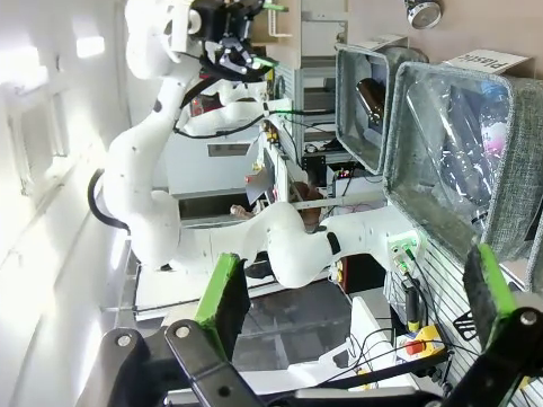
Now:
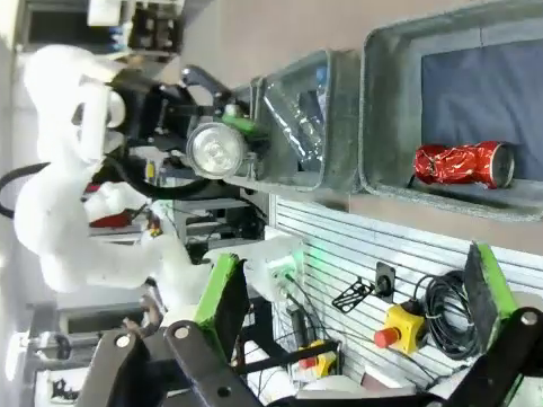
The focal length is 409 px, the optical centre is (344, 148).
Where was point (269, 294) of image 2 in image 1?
[386, 264]
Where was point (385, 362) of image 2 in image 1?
hidden
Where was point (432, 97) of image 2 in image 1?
out of view
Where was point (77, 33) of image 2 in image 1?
out of view
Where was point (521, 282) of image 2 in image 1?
out of view
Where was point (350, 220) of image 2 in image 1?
hidden
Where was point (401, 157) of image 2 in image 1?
out of view
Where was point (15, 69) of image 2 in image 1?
out of view
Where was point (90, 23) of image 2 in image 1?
out of view
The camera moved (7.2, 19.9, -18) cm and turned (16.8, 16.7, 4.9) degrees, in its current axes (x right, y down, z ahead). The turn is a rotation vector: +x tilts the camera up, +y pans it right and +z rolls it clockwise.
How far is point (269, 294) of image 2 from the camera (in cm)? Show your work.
Match in image 1: (386, 264)
Lens distortion: too large to triangulate
Depth ~ 110.6 cm
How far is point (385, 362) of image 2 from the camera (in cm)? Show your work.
Match in image 1: hidden, so can't triangulate
Depth ~ 83.7 cm
